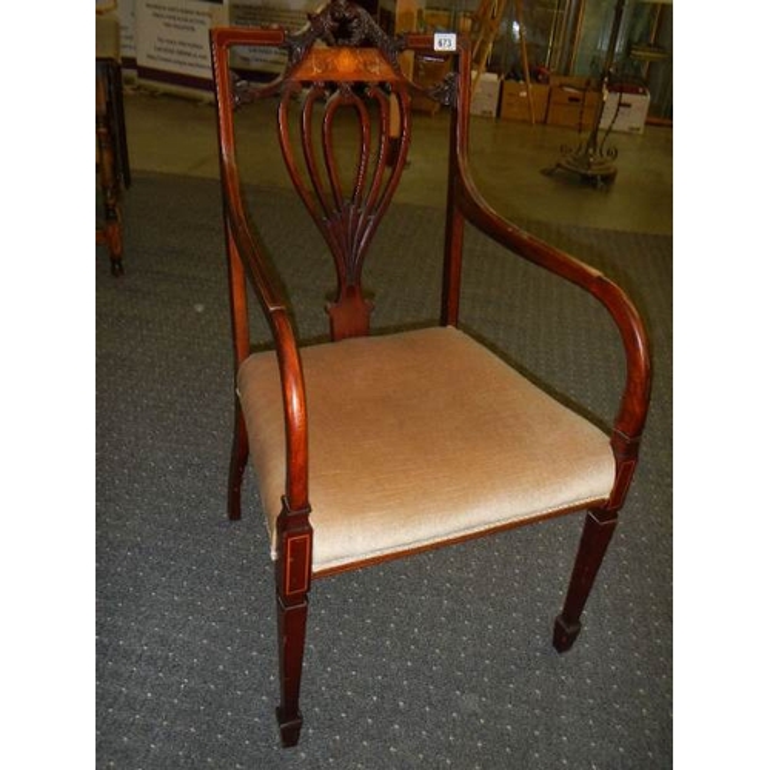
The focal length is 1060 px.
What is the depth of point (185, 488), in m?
2.114
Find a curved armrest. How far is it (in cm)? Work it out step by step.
Pixel: (281, 350)
Opposite edges: (237, 193), (308, 504)
Size in pixels = √((308 - 237)² + (504 - 193)²) = 319 px
True size ≈ 41.4 cm
Distance = focal length · true size / size in pixels = 1060 · 41.4 / 319 = 137.6 cm
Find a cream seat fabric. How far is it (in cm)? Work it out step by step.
Pixel: (419, 444)
Opposite edges: (247, 428), (613, 459)
Size in pixels = √((613 - 247)² + (459 - 428)²) = 367 px
True size ≈ 53.9 cm
Distance = focal length · true size / size in pixels = 1060 · 53.9 / 367 = 155.7 cm
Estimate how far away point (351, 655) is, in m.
1.784
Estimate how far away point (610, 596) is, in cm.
193.7
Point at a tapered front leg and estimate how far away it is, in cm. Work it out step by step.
Pixel: (291, 615)
Opposite edges: (285, 501), (288, 744)
Size in pixels = √((288 - 285)² + (744 - 501)²) = 243 px
True size ≈ 33.1 cm
Distance = focal length · true size / size in pixels = 1060 · 33.1 / 243 = 144.4 cm
